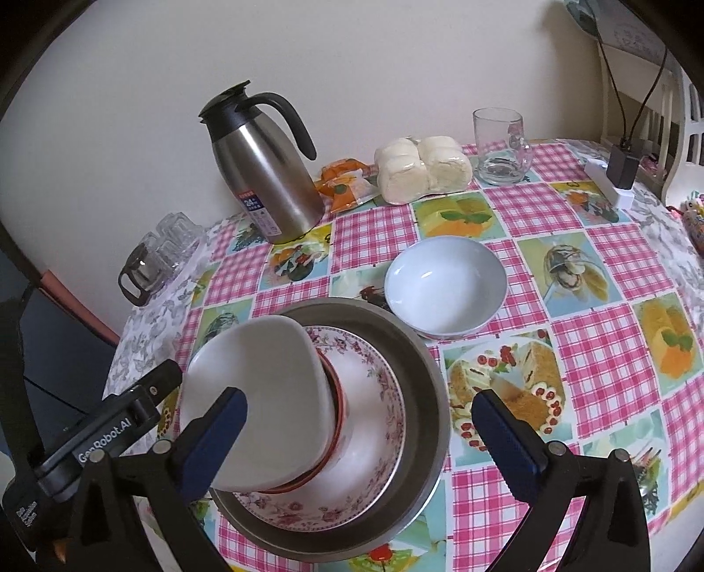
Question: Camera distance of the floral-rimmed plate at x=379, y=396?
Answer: approx. 20.7 cm

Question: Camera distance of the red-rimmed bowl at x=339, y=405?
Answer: approx. 15.3 cm

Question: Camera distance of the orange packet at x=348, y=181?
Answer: approx. 40.5 cm

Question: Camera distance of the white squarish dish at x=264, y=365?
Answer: approx. 16.0 cm

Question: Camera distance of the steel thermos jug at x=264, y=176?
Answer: approx. 34.4 cm

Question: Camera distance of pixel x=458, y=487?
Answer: approx. 17.8 cm

